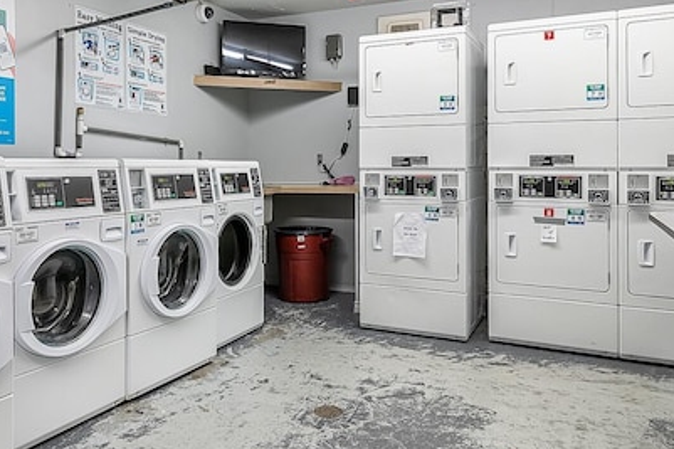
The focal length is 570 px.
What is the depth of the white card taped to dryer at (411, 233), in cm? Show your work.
Opposite edges: (411, 212), (411, 258)
Actual size ~ 33.2 cm
Size in the image = 258 - 212 = 46 px
Depth = focal length * actual size / size in the image = 570 * 33.2 / 46 = 411.4 cm
